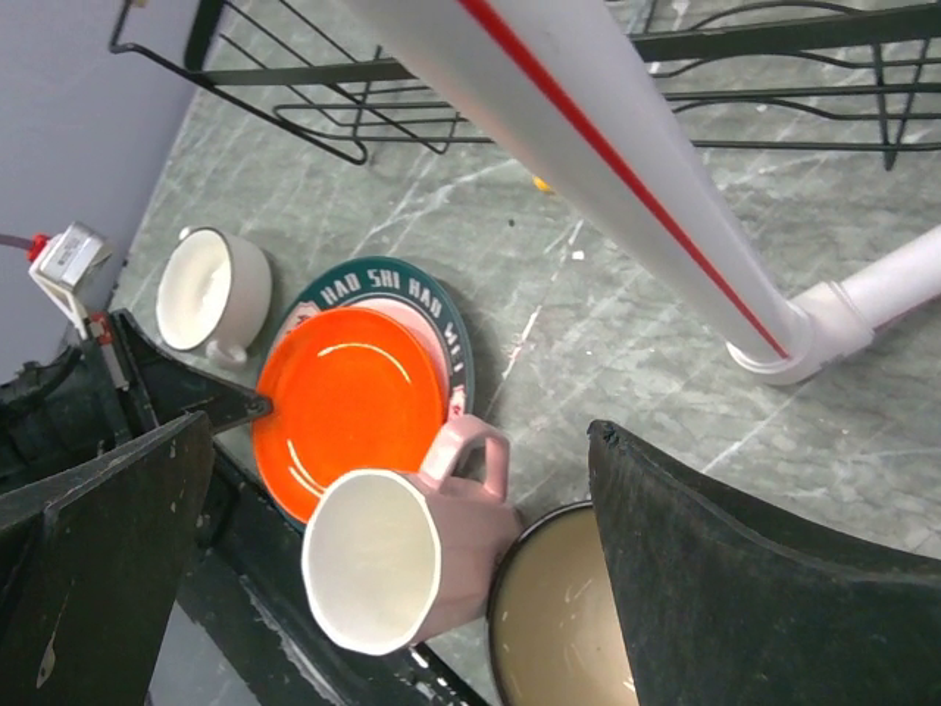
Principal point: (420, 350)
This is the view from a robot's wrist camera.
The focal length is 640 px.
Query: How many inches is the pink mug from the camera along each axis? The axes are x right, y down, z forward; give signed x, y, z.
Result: (-0.2, 3.7, 12.8)
